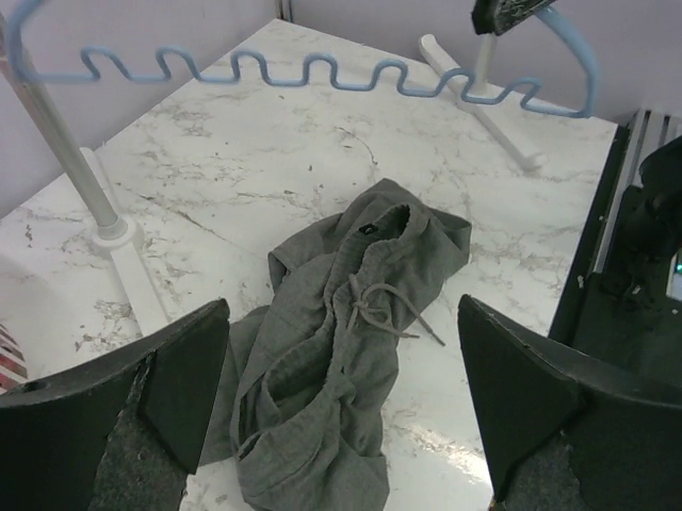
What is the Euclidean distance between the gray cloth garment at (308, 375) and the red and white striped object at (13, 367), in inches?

My estimate is 11.3 in.

